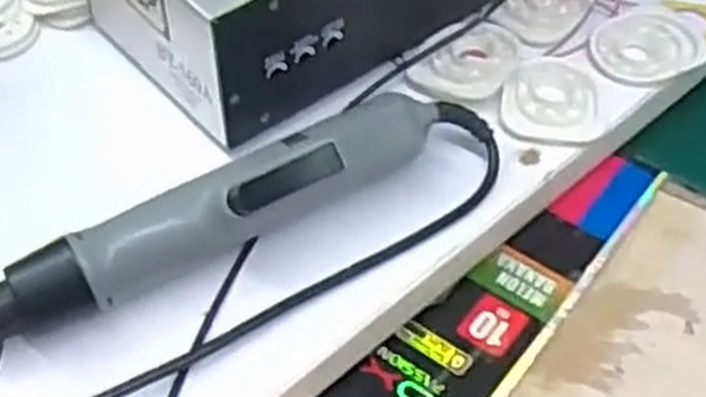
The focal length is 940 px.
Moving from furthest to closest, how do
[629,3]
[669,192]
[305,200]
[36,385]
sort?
1. [629,3]
2. [669,192]
3. [305,200]
4. [36,385]

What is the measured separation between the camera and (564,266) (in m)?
0.437

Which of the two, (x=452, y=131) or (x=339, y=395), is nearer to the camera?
(x=339, y=395)

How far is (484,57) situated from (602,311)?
0.140 metres

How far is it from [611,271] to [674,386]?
0.060 meters

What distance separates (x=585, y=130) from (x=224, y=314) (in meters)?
0.193

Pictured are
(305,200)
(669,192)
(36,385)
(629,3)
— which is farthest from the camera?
(629,3)

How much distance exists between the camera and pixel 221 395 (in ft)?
1.183

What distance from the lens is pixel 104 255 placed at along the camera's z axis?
0.351 metres

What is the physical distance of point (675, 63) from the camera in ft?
1.580

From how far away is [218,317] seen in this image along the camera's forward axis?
38.2cm

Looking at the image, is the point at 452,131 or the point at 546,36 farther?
the point at 546,36

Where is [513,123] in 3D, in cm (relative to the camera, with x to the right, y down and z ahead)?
(7.7, -3.6, 45.3)

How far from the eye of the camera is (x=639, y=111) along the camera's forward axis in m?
0.475

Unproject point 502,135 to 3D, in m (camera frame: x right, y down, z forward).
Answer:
(0.070, -0.030, 0.447)

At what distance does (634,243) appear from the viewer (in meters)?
0.442

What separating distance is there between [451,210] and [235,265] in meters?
0.099

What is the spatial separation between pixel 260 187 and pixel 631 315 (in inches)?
6.90

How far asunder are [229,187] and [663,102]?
24.1 centimetres

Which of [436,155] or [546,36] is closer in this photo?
[436,155]

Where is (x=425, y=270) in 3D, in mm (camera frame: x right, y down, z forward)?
(31, 31, 408)

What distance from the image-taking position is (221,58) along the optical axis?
0.394 metres

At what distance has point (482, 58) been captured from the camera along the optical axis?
0.475 m
